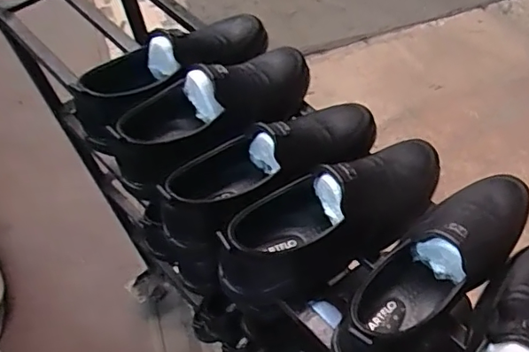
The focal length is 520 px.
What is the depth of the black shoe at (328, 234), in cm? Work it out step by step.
Opposite edges: (222, 288), (438, 154)
True size across the view ≈ 28.4 cm
Size in the image = √((438 − 222)² + (288 − 154)²) = 254 px
Depth = focal length × true size / size in the image = 520 × 28.4 / 254 = 58.1 cm
